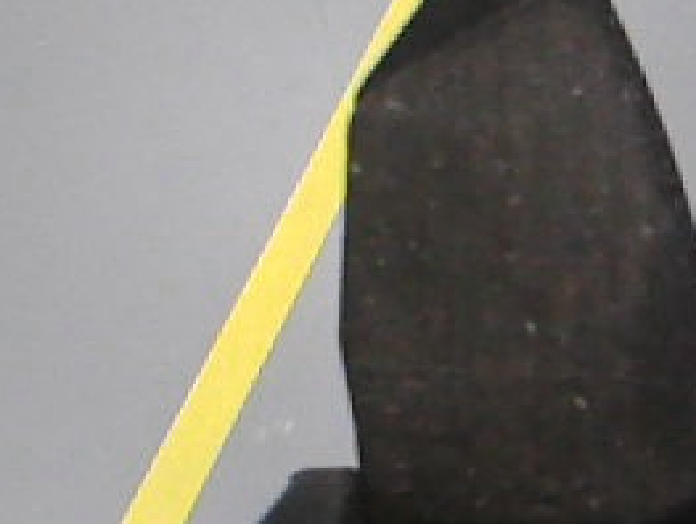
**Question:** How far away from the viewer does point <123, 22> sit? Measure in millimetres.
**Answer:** 1565 millimetres

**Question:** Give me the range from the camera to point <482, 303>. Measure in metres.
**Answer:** 0.121 metres

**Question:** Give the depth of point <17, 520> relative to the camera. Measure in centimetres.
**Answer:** 124.3 centimetres

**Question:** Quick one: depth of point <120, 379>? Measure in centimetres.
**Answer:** 129.8 centimetres

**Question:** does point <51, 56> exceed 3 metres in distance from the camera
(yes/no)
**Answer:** no

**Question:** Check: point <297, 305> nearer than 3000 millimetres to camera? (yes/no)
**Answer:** yes

